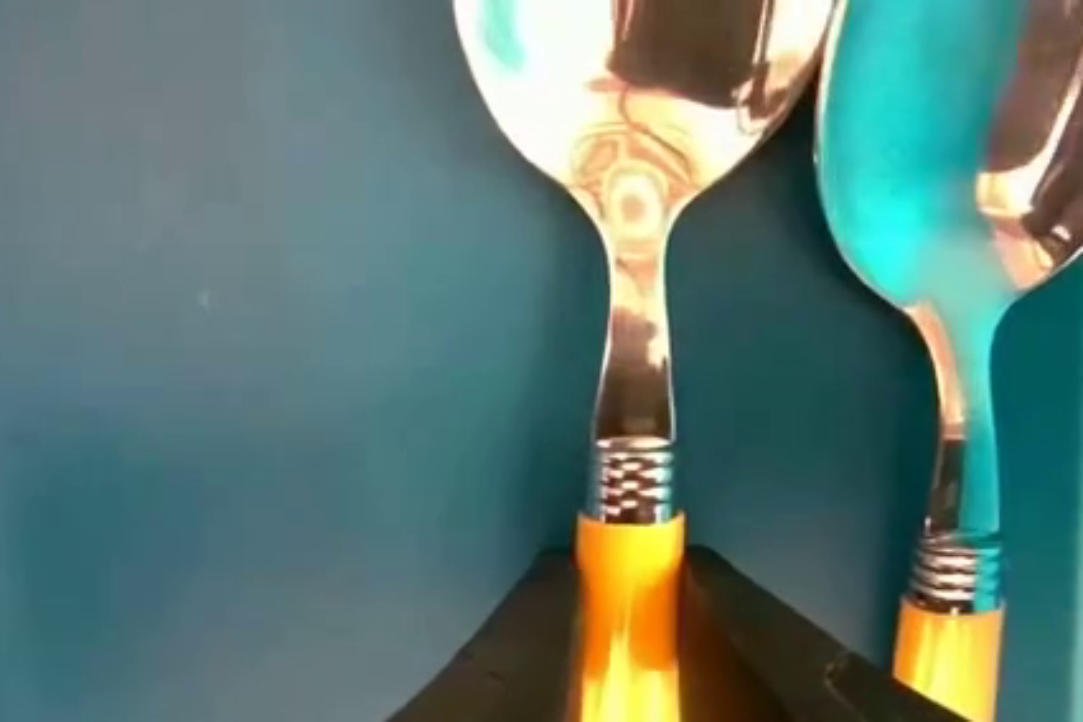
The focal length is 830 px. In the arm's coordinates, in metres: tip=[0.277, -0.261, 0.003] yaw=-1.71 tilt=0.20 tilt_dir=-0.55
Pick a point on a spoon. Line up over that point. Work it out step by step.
Spoon: pixel (995, 100)
Spot straight below the gripper: (644, 591)
Gap right in the image: about 0.035 m
Gap up in the image: about 0.059 m
Image right, in the arm's axes = (cos(yaw), sin(yaw)) = (cos(-1.71), sin(-1.71)) = (-0.139, -0.990)
Image up, in the arm's axes = (-sin(yaw), cos(yaw)) = (0.990, -0.139)
Move = gap right * image right + gap up * image up = 0.035 * (-0.139, -0.990) + 0.059 * (0.990, -0.139) = (0.054, -0.043) m
Goal = tip + move = (0.277, -0.261) + (0.054, -0.043) = (0.331, -0.304) m
Length of the move = sqrt(0.054^2 + (-0.043)^2) = 0.069 m
Lined up already (within 0.02 m)? 0.069 >= 0.02, so no
